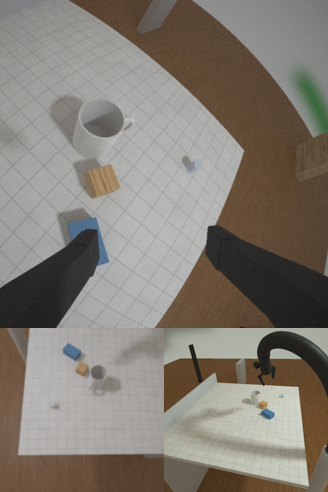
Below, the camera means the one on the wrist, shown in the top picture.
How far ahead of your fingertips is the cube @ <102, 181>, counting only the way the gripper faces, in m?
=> Around 0.231 m forward.
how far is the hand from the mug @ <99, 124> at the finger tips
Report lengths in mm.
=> Estimated at 343 mm.
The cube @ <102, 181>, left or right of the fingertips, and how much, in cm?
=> It's 7.0 cm to the left.
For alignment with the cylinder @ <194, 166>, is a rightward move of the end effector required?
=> Yes.
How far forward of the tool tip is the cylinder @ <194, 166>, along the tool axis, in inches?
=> The cylinder @ <194, 166> is 13.7 in ahead.
